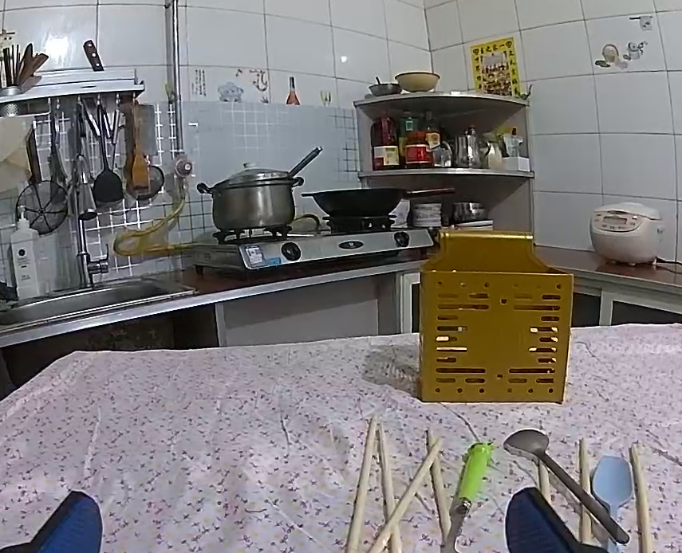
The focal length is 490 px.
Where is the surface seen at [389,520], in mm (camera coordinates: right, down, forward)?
(32, 147, 273)

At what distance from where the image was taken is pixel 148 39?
1506 millimetres

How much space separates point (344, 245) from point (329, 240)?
0.049 m

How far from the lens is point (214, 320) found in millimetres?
1143

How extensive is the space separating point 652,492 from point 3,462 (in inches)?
21.00

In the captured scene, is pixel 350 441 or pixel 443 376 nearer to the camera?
pixel 350 441

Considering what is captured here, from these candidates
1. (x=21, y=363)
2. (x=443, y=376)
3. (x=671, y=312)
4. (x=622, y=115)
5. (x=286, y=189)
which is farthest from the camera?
(x=622, y=115)

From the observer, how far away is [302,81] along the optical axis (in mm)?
1917

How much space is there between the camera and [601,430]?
39.1 cm

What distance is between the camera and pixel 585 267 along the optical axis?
1382 mm

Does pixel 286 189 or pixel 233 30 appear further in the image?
pixel 233 30

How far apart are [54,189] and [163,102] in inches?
18.87

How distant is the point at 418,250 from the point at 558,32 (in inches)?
47.63

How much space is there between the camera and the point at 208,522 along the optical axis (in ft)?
0.918

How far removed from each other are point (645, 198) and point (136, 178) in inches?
71.83

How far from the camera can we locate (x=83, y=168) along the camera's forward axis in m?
1.141

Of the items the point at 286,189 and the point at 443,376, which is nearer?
the point at 443,376

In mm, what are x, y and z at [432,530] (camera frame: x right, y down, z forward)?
(60, 155, 274)

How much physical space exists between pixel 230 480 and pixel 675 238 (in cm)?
185.2

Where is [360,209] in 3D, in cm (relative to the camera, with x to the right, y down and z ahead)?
(6.5, -22.5, 165.2)

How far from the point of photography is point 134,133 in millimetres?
1459

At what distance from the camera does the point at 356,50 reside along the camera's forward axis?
2076 millimetres

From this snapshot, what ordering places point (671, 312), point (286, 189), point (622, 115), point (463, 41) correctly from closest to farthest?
point (671, 312) → point (286, 189) → point (622, 115) → point (463, 41)
